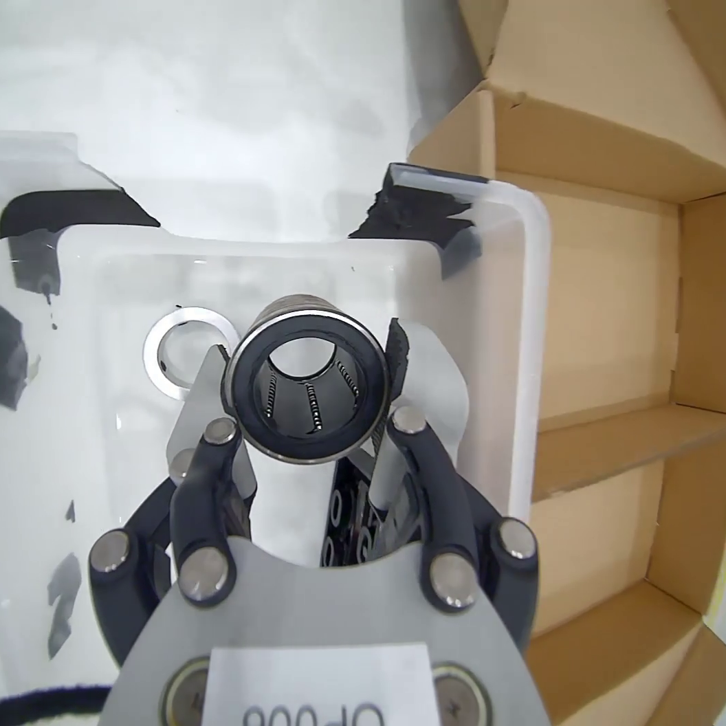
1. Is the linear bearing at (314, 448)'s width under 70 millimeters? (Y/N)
Y.
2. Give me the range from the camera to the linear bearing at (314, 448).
4.3 inches.
